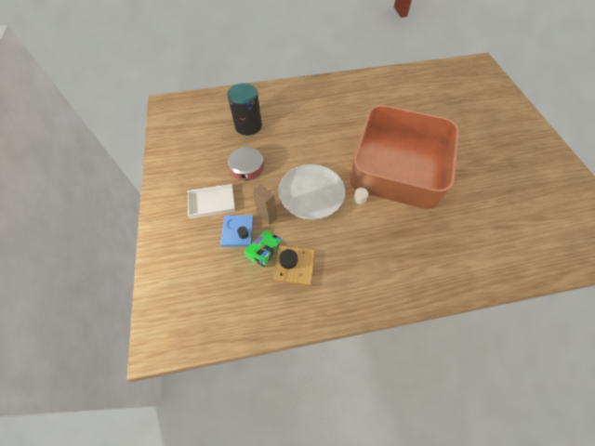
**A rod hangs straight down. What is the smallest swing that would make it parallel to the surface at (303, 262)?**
about 89°

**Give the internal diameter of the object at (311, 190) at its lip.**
about 6.0 inches

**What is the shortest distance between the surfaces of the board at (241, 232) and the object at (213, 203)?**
about 0.5 inches

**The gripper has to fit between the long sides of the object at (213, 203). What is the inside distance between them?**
about 2.6 inches

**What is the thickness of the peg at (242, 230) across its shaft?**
about 0.9 inches

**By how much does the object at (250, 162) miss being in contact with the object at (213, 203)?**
about 0.9 inches

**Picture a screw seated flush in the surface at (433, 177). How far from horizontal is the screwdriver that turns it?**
about 90°

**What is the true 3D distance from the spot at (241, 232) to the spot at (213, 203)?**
about 4.9 inches

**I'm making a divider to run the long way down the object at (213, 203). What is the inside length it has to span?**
about 3.9 inches

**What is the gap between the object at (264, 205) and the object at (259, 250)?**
about 0.6 inches

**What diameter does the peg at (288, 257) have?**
about 1.5 inches

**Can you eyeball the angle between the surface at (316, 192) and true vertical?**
about 90°

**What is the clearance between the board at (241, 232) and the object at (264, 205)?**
about 0.5 inches

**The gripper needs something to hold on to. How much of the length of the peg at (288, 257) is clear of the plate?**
about 0.6 inches

